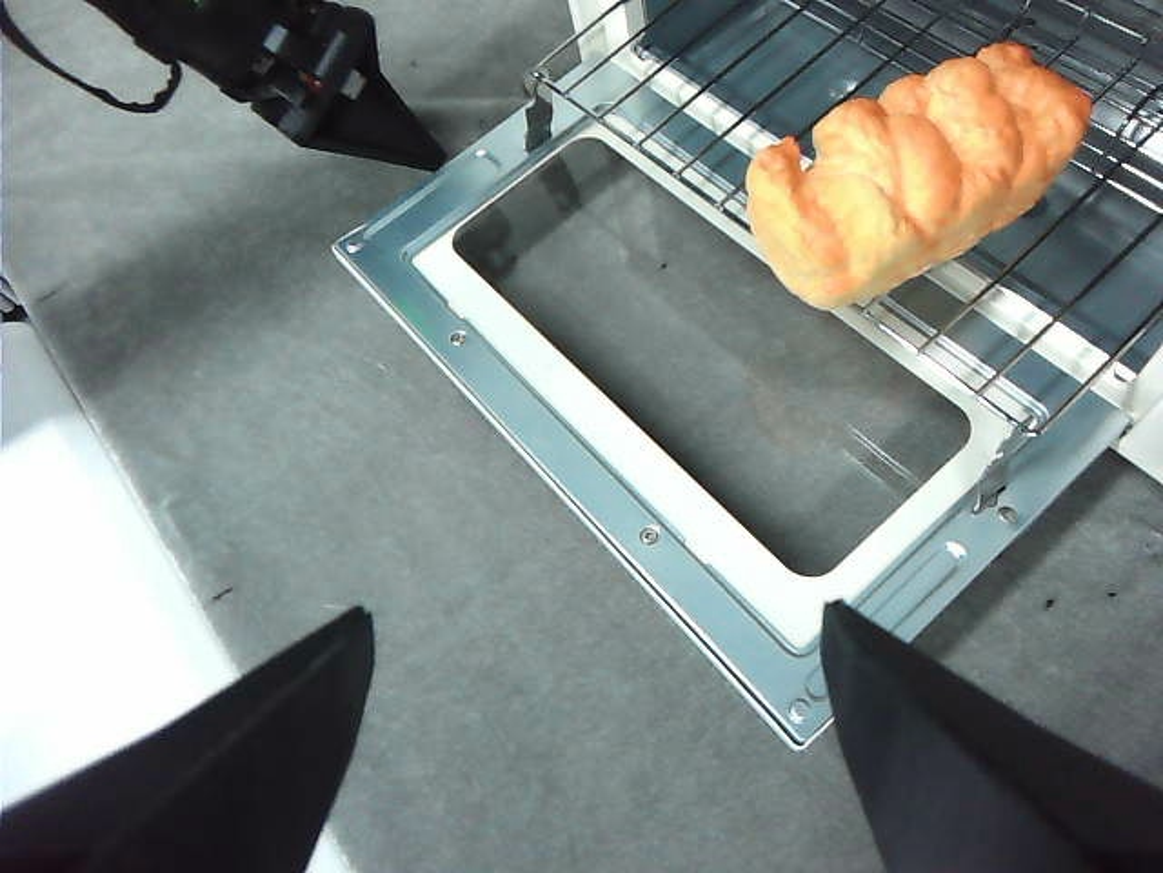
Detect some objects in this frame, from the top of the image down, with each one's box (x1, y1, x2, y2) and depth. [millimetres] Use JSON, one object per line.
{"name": "toaster oven", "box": [336, 0, 1163, 748], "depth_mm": 404}
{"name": "metal wire rack", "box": [529, 0, 1163, 435], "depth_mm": 389}
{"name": "golden brown bread", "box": [747, 42, 1090, 309], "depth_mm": 249}

